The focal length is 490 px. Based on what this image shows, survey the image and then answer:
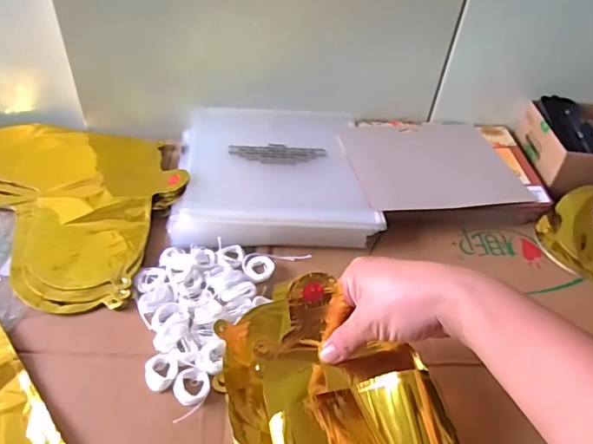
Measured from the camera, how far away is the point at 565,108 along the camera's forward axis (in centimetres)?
64.6

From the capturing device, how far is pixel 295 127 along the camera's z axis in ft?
2.07

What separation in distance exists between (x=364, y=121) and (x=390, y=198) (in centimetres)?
15.8

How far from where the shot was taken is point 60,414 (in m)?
0.37

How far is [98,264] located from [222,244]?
0.395ft

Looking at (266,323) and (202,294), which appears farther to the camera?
(202,294)

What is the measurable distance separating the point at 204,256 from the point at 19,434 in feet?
0.69

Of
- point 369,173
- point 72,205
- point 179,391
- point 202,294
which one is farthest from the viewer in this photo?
point 369,173

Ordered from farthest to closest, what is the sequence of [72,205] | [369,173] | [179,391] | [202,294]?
1. [369,173]
2. [72,205]
3. [202,294]
4. [179,391]

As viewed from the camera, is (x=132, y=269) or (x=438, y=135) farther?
(x=438, y=135)

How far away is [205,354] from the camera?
0.41 meters

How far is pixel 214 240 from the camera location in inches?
19.53

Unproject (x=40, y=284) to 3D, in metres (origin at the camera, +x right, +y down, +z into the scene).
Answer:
(-0.238, 0.058, 0.448)

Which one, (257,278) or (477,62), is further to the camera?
(477,62)

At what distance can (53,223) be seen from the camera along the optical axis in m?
0.51

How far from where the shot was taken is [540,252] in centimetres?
54.8

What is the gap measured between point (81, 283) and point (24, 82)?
0.36 m

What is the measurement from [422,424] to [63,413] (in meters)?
0.27

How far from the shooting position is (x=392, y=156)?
617 mm

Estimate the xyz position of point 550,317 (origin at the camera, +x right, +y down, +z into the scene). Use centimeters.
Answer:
(14.6, 5.5, 28.5)

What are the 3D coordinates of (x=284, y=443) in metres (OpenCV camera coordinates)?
(-0.008, 0.150, 0.331)

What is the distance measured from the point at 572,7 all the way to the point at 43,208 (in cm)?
71.2

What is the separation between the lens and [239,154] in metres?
0.59
